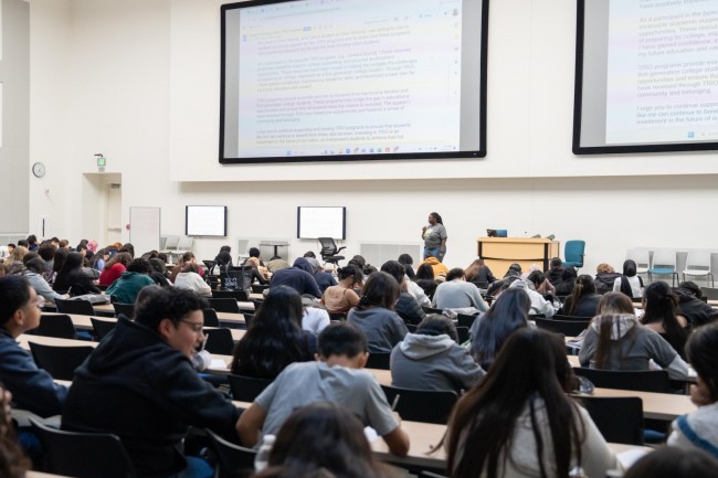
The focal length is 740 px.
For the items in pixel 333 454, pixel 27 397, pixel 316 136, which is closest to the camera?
pixel 333 454

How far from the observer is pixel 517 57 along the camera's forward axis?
1302 centimetres

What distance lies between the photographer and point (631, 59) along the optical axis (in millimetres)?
12098

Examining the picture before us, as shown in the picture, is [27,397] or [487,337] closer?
[27,397]

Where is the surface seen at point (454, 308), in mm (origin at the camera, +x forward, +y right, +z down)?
(6983, 896, 653)

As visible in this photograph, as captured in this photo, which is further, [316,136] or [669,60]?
[316,136]

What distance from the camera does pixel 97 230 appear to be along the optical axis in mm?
18401

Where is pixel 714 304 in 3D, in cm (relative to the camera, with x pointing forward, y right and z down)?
(866, 411, 75)

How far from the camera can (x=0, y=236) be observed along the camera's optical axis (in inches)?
637

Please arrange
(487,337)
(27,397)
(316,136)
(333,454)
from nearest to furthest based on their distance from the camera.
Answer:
(333,454) < (27,397) < (487,337) < (316,136)

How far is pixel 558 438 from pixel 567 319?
419 cm

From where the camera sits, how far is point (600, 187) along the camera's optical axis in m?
12.9

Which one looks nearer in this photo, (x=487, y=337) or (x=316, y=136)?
(x=487, y=337)

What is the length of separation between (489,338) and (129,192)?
14836mm

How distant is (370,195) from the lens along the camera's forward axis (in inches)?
583

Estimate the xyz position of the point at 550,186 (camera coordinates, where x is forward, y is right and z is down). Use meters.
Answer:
(13.24, 3.40, -0.94)

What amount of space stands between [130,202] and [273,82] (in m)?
4.83

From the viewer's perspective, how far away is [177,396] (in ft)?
8.13

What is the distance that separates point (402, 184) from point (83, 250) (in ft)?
19.7

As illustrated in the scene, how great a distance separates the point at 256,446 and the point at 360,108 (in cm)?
1225

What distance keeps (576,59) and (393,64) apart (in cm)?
332

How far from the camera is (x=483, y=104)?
13.1 meters

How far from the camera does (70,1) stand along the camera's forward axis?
59.6 feet
